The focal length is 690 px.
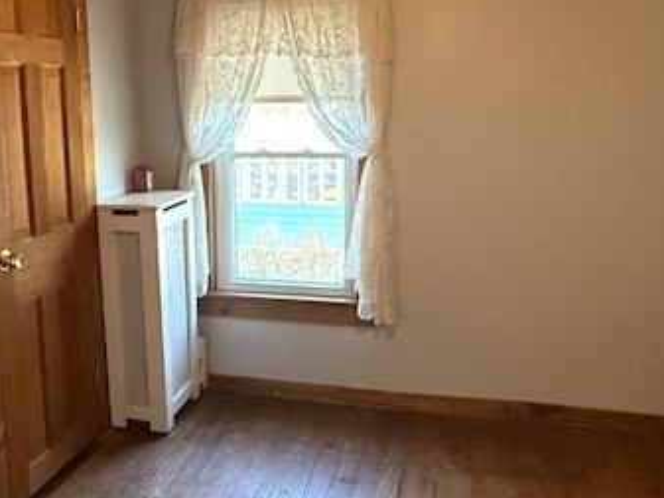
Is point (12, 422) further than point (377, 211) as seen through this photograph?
No

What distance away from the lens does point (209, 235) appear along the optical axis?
3.44 metres

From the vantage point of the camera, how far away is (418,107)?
3.13 meters

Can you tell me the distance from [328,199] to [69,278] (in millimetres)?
1265

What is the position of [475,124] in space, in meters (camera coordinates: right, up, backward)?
(0.62, 0.55, -3.11)

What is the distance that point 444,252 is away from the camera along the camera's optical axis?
10.7 ft

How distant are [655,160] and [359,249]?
128 centimetres

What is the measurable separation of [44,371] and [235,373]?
1.14m

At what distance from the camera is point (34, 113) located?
2.44 m

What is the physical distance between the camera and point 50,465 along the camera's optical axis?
8.77ft

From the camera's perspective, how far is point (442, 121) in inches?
123

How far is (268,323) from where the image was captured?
11.4 feet

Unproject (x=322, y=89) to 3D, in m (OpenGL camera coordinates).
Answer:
(-0.05, 0.72, -3.11)

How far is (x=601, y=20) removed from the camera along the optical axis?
2.92 m

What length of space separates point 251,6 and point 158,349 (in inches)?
62.8

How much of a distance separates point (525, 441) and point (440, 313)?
65cm

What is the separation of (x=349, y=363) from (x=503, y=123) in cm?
134

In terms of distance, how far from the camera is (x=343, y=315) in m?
3.39

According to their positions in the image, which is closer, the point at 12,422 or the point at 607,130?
the point at 12,422

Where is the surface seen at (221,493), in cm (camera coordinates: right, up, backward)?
(-43, -94, -270)
